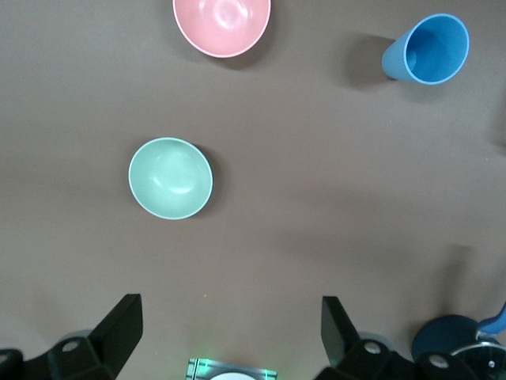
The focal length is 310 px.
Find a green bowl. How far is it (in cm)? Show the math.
Pixel: (169, 172)
Edge pixels: (129, 178), (212, 178)
Apparent size = 212 - 129 = 83 px
Actual size ≈ 13.4 cm
Depth = focal length × actual size / apparent size = 310 × 13.4 / 83 = 50.0 cm
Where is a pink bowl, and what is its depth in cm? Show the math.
Pixel: (222, 28)
Edge pixels: (179, 28), (265, 28)
Apparent size = 265 - 179 = 86 px
Actual size ≈ 12.1 cm
Depth = focal length × actual size / apparent size = 310 × 12.1 / 86 = 43.6 cm
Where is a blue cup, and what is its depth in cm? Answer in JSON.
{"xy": [429, 55], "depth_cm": 45.2}
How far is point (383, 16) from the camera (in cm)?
46.9
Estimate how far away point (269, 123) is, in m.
0.515
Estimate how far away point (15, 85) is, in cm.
49.9
